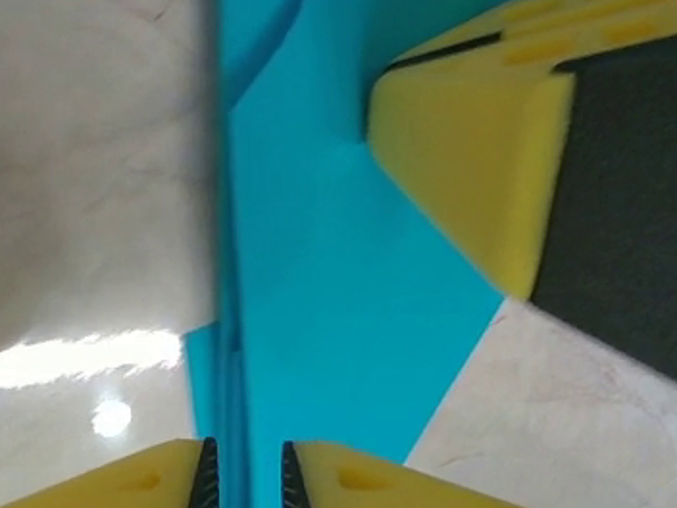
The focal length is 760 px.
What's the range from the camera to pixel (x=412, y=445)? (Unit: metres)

Roughly 0.174 m from the viewpoint.

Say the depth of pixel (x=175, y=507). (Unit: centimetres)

7.2 cm from the camera.

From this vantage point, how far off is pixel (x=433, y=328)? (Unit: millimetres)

Close to 165 mm.

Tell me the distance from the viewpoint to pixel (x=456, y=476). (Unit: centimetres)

Depth: 19.0 cm.

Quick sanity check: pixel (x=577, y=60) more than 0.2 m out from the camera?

no

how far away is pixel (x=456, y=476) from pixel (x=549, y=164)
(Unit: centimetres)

About 10.8 cm.

